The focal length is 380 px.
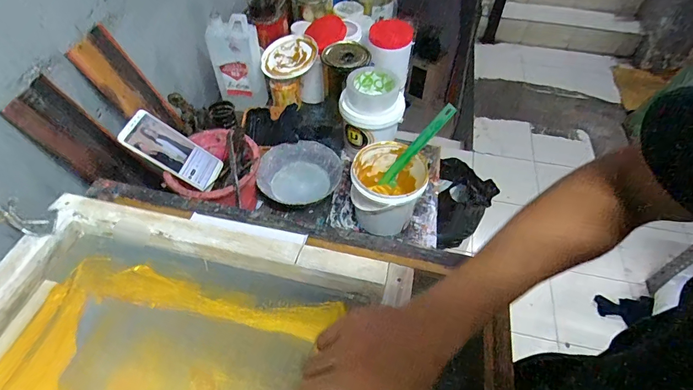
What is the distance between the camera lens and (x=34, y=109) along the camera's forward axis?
1.755 feet

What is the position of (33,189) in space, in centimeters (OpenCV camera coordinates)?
(-47.8, -0.8, 58.4)

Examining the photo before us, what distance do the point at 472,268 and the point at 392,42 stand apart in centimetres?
66.4

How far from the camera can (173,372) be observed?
40.2cm

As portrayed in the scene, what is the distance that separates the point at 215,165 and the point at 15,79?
294 mm

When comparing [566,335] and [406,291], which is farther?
[566,335]

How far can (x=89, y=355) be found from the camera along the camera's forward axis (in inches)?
16.02

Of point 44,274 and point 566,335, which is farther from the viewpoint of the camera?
point 566,335

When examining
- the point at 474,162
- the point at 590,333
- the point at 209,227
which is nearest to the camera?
the point at 209,227

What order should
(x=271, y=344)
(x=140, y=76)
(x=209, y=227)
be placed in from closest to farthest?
(x=271, y=344)
(x=209, y=227)
(x=140, y=76)

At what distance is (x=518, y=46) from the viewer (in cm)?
244.6

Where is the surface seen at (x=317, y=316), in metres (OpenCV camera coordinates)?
(-0.034, 0.141, 0.443)

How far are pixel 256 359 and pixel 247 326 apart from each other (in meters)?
0.038

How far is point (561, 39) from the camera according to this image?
236.4cm

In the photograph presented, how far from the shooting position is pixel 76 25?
61.6cm

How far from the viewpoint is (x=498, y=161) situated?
1980 mm

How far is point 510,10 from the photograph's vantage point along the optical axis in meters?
2.457

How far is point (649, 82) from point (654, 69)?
101 millimetres

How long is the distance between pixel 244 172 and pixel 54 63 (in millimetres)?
335

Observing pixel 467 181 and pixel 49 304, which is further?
pixel 467 181

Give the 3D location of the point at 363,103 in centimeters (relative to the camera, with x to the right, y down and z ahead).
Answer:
(3.2, -16.9, 70.3)

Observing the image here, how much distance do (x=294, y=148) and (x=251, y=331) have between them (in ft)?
1.318

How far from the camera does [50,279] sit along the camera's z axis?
1.498 feet
